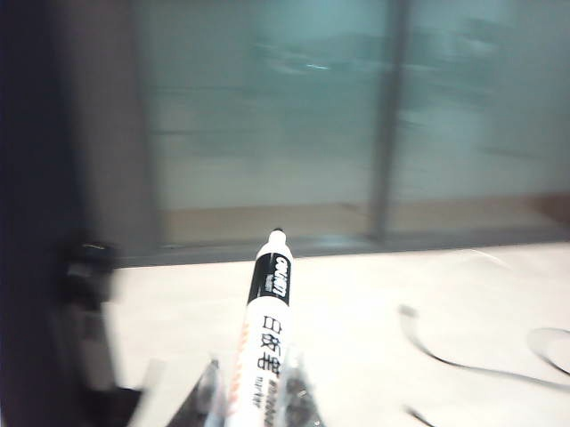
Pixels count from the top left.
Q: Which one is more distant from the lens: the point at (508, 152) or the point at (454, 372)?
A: the point at (508, 152)
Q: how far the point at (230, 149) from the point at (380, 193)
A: approximately 0.73 m
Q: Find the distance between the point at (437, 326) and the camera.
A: approximately 1.49 m
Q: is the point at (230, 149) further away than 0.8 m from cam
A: yes
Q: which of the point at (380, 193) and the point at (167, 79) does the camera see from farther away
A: the point at (380, 193)
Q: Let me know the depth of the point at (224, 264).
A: approximately 1.84 m
